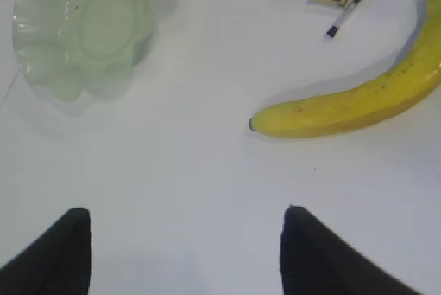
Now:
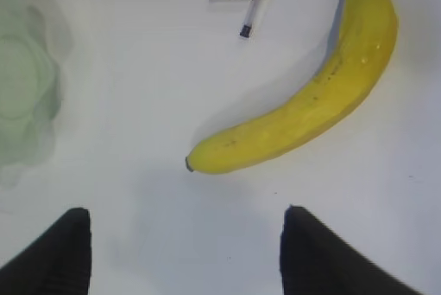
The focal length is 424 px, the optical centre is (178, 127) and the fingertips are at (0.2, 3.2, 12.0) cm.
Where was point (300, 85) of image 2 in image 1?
[371, 78]
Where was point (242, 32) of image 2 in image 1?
[330, 31]
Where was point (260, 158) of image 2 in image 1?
[319, 128]
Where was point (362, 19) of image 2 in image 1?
[436, 37]
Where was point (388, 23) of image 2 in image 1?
out of view
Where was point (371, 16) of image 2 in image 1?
out of view
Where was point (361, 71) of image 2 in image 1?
[427, 74]
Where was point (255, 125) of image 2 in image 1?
[322, 99]
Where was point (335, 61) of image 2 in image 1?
[406, 63]
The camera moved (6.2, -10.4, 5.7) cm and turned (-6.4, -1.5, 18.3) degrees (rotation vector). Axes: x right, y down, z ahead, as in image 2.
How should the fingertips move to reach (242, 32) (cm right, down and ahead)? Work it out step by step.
In image 1: (330, 31)
Lens distortion: small
Corrected for the turn = (330, 31) rotated by (6.4, 1.5, -18.3) degrees = (301, -68)
Parallax in y = -68 - 32 = -100 px
Pixels from centre = -68 - 127 = -195 px
Depth = (focal length * move down - pixels from centre * move ahead) / parallax = (424 * (-10.4) - (-195) * 5.7) / (-100) = (-4409.6 - (-1111.5)) / (-100) = -3298.1 / (-100) = 33.0 cm
Right of the camera = (x - centre x) * depth / focal length = (242 - 178) * 33.0 / 424 = 5.0 cm
Down from the camera = (y - centre y) * depth / focal length = (32 - 127) * 33.0 / 424 = -7.4 cm
Offset = (right, down, depth) - fingertips = (5.0, -7.4, 33.0) - (0.2, 3.2, 12.0) = (4.8, -10.6, 21.0) cm
Between the fingers? no
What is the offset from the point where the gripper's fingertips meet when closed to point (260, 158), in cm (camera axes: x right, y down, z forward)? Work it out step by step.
In image 1: (319, 128)
Lens distortion: small
Corrected for the turn = (319, 128) rotated by (6.4, 1.5, -18.3) degrees = (318, 34)
Parallax in y = 34 - 158 = -124 px
Pixels from centre = 34 - 127 = -93 px
Depth = (focal length * move down - pixels from centre * move ahead) / parallax = (424 * (-10.4) - (-93) * 5.7) / (-124) = (-4409.6 - (-530.1)) / (-124) = -3879.5 / (-124) = 31.3 cm
Right of the camera = (x - centre x) * depth / focal length = (260 - 178) * 31.3 / 424 = 6.1 cm
Down from the camera = (y - centre y) * depth / focal length = (158 - 127) * 31.3 / 424 = 2.3 cm
Offset = (right, down, depth) - fingertips = (6.1, 2.3, 31.3) - (0.2, 3.2, 12.0) = (5.9, -0.9, 19.3) cm
Between the fingers? no
